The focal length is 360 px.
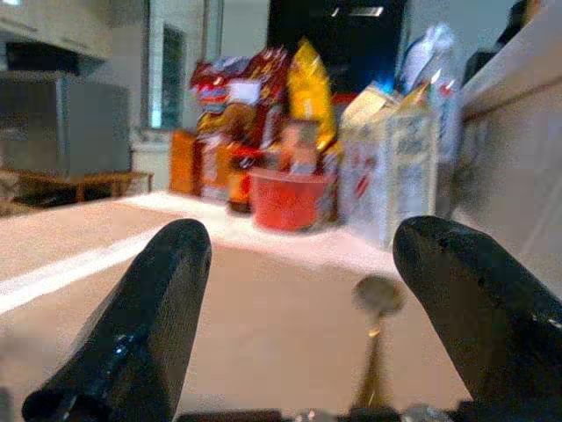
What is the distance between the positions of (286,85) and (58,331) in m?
0.509

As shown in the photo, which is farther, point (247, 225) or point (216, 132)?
point (216, 132)

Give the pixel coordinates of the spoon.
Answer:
(376,304)

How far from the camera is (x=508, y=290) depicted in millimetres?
64

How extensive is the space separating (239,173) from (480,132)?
0.362 metres

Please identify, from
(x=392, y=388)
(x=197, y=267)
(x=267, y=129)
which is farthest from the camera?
(x=267, y=129)

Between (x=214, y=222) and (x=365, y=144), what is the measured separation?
245mm

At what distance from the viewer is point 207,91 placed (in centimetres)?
65.2

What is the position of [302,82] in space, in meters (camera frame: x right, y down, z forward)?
(0.037, -0.208, 0.590)

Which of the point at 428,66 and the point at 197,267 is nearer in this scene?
the point at 197,267

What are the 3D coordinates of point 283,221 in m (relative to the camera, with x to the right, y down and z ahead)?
(0.004, 0.020, 0.502)

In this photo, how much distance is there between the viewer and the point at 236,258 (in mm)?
390

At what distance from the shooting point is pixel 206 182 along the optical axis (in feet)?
2.204

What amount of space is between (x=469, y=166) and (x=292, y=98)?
304 mm

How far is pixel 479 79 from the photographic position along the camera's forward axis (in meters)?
0.422

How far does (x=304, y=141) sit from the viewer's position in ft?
1.583

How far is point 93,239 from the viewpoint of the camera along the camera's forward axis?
1.320 ft

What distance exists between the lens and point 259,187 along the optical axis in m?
0.510
